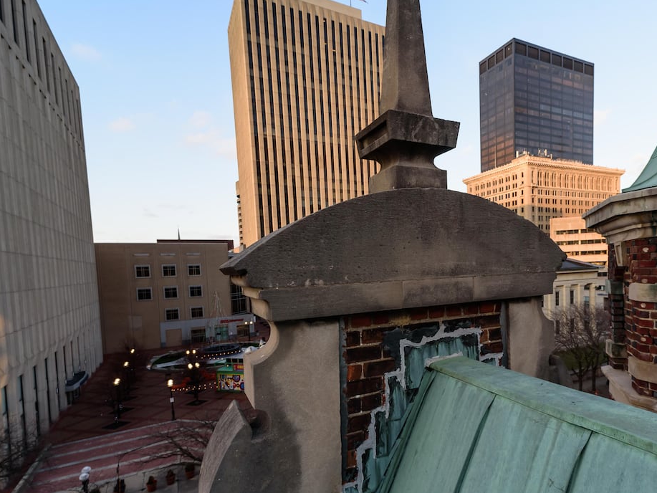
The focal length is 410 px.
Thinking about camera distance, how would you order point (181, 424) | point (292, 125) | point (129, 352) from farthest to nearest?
1. point (292, 125)
2. point (129, 352)
3. point (181, 424)

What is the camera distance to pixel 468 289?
269 centimetres

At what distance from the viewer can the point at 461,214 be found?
8.87ft

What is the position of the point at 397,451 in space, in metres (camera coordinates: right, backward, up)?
(0.46, -2.51, -1.33)

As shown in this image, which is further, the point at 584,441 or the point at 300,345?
the point at 300,345

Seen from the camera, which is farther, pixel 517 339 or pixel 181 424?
pixel 181 424

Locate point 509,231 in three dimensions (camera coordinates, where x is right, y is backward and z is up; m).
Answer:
(1.35, -2.82, 0.11)

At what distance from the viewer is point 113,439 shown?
75.1 feet

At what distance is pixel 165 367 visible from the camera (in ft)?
119

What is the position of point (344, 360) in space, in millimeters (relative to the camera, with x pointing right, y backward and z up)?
(121, -2445, -692)

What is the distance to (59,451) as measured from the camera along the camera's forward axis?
2185cm

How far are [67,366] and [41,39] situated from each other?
22.0 metres

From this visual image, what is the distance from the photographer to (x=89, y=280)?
41401 mm

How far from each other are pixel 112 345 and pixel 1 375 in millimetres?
30022

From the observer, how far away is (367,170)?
7181 cm

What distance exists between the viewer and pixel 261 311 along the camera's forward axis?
229 centimetres

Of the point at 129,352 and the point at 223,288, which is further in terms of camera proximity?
the point at 223,288

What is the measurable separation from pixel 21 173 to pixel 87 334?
17166 millimetres

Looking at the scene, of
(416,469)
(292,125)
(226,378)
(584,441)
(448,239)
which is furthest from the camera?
(292,125)

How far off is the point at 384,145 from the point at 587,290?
4741 centimetres

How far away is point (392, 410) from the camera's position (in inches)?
99.8

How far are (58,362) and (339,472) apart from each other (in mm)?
30869

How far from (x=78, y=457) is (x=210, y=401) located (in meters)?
8.53
